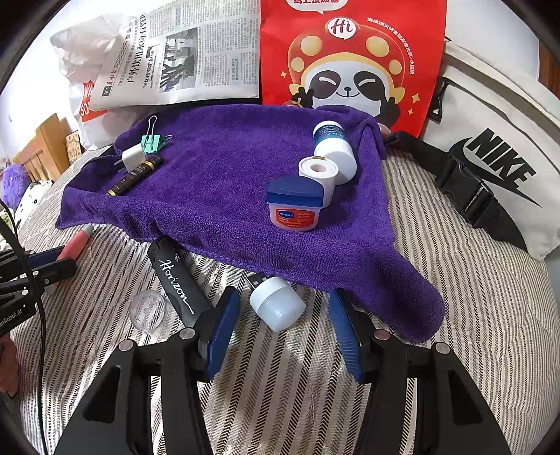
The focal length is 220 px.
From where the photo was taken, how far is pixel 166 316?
11.3cm

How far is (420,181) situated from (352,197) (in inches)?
4.36

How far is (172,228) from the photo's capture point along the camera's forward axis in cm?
12.3

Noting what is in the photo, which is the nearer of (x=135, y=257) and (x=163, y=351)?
(x=163, y=351)

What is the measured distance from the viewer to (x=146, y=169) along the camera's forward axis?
0.196 meters

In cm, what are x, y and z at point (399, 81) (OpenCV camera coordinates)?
(13.8, -18.9, 18.0)

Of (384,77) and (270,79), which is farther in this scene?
(270,79)

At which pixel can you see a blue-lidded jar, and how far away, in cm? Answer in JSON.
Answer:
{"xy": [294, 207], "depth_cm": 13.2}

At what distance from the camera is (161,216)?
0.391 feet

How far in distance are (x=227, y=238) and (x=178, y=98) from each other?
265 millimetres

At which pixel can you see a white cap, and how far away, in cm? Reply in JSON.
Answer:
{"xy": [317, 172], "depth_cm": 15.8}

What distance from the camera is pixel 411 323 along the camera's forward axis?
0.100 metres

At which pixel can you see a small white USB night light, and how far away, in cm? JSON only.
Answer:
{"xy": [278, 303], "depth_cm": 10.4}

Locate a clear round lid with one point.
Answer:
[147,310]

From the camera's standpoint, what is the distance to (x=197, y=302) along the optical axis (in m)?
0.107

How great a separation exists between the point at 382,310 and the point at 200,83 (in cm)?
33.5

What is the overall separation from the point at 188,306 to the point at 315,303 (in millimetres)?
72

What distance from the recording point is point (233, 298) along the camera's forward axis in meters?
0.105

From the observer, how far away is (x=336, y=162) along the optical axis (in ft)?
0.545

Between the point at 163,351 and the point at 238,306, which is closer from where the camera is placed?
the point at 163,351

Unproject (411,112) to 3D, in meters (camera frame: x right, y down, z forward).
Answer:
(0.164, -0.162, 0.208)
